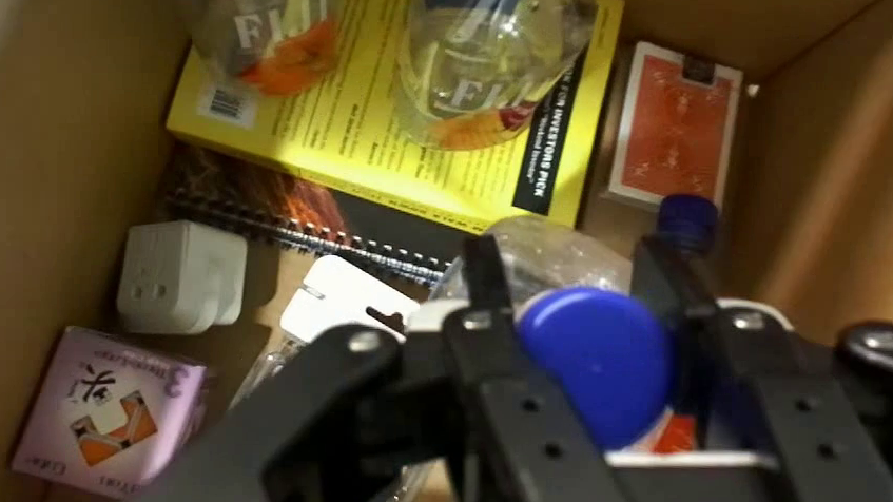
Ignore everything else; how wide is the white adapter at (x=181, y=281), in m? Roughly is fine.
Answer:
Roughly 0.06 m
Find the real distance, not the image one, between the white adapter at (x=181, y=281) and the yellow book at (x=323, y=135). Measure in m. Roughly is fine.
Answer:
Roughly 0.10 m
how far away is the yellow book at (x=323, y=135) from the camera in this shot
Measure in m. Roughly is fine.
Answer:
Roughly 0.38 m
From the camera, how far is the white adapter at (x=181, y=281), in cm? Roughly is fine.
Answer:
Roughly 34 cm
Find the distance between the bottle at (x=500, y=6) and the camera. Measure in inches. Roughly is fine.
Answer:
Roughly 10 in
